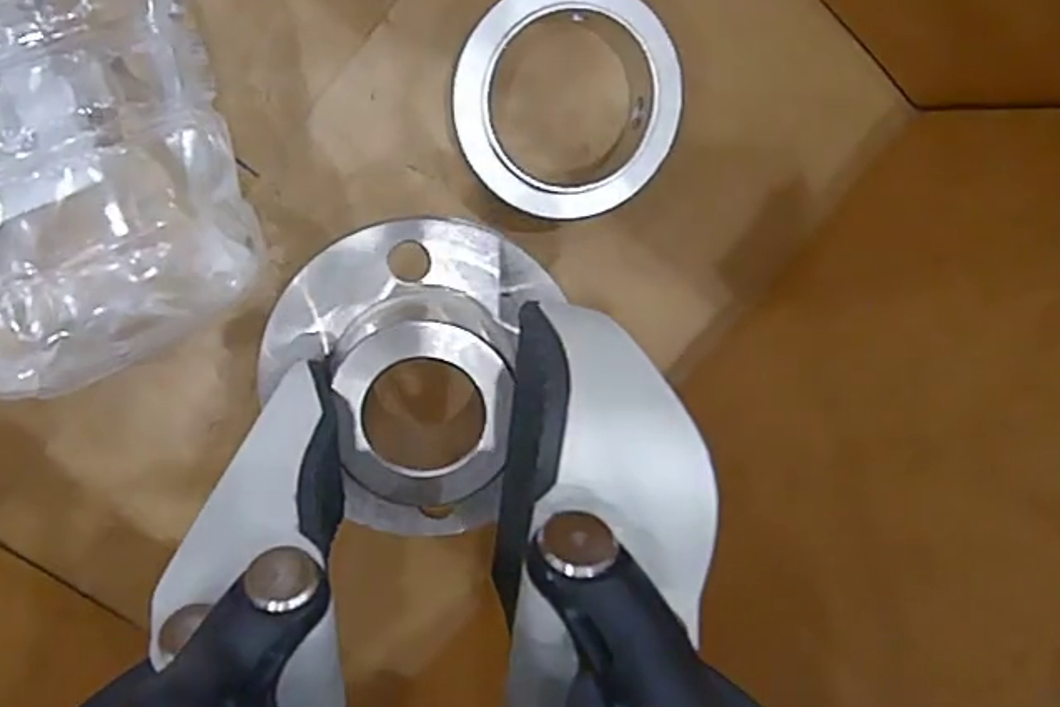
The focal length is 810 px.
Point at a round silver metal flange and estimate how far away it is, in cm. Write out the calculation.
Location: (644, 47)
Endpoints: (451, 97), (681, 97)
Apparent span = 681 - 451 = 230 px
Actual span ~ 5.2 cm
Depth = focal length * actual span / apparent span = 810 * 5.2 / 230 = 18.3 cm
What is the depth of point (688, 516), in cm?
8.4
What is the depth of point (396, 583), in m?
0.219
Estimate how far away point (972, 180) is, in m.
0.163
